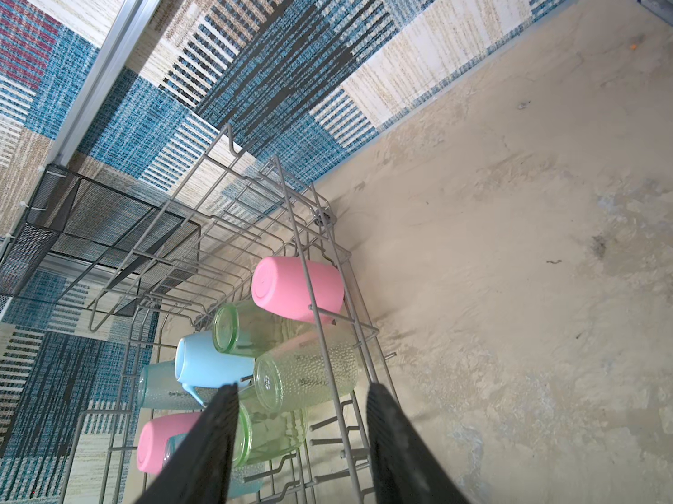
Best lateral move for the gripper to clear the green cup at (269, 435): right.
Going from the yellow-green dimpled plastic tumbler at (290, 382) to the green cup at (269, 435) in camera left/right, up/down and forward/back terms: 2 cm to the left, 7 cm down and 3 cm forward.
